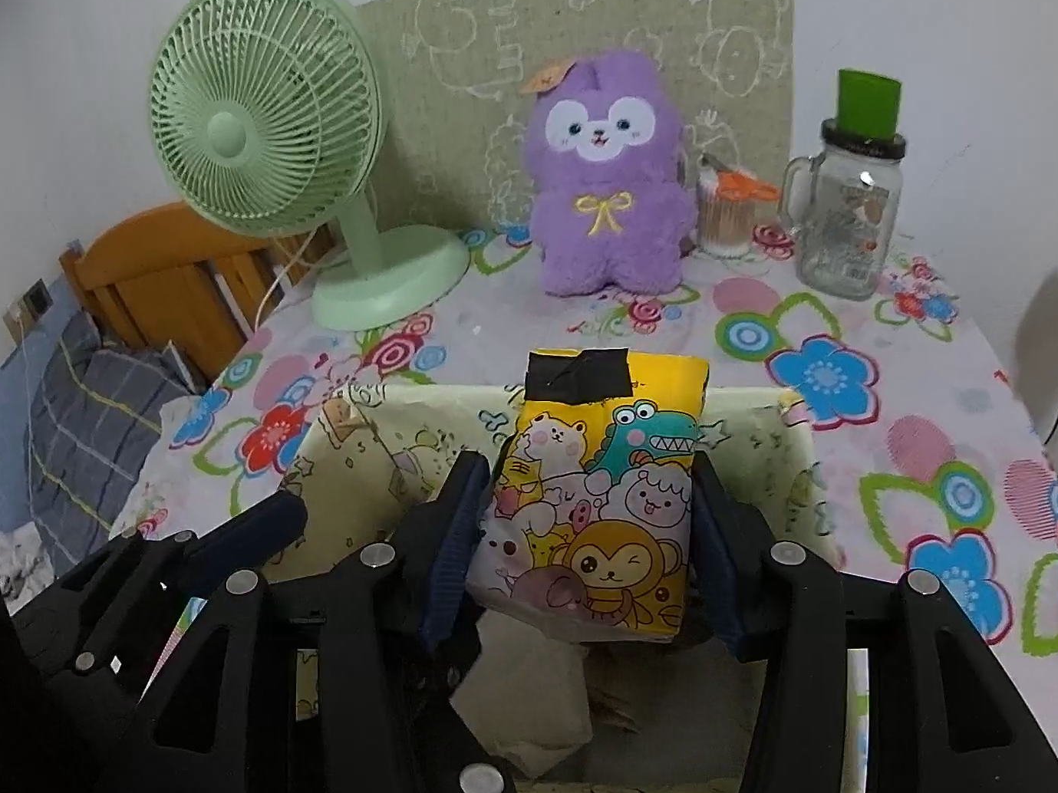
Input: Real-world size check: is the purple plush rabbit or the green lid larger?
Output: the purple plush rabbit
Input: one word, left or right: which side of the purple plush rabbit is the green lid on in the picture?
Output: right
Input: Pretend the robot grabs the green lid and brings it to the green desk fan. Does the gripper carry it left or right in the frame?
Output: left
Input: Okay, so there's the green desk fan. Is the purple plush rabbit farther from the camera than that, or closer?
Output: farther
